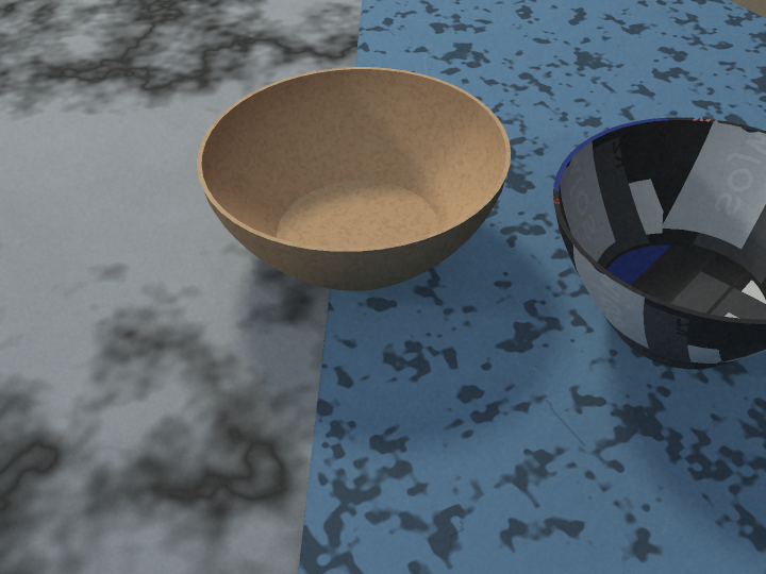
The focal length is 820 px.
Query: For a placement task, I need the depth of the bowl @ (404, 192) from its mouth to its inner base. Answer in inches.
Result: 1.4
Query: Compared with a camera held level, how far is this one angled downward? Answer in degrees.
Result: 45
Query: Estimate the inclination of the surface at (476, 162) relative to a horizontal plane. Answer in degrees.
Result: 61
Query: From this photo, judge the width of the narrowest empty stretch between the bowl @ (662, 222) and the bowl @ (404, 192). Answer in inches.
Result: 0.6
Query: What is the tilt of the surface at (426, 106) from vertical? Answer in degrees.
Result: 21
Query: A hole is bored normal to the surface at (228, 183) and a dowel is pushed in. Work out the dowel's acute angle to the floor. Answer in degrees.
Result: 28
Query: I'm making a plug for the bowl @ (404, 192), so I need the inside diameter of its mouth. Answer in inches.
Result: 3.7
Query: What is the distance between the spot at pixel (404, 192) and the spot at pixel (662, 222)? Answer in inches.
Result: 3.5
